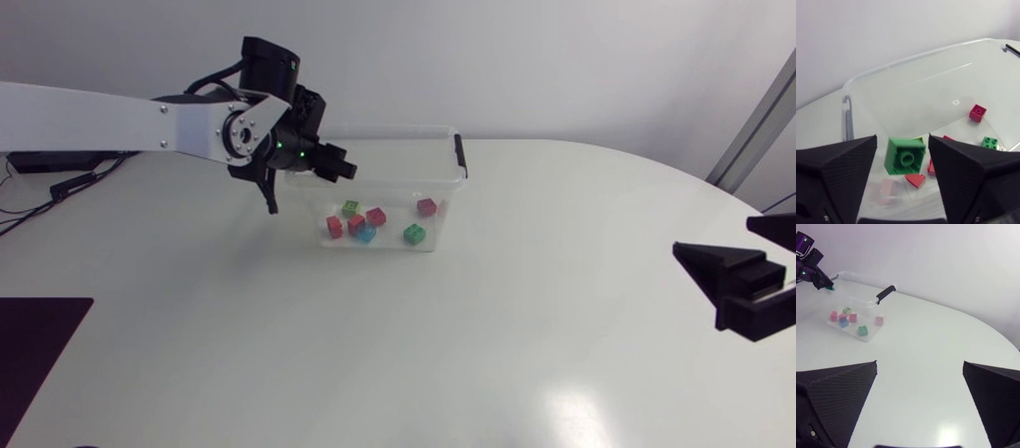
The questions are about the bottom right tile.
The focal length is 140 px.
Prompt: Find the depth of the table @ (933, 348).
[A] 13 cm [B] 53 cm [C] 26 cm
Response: [B] 53 cm

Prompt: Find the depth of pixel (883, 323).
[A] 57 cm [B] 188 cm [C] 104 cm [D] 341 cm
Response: [A] 57 cm

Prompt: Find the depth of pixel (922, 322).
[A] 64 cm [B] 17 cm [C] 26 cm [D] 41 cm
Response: [A] 64 cm

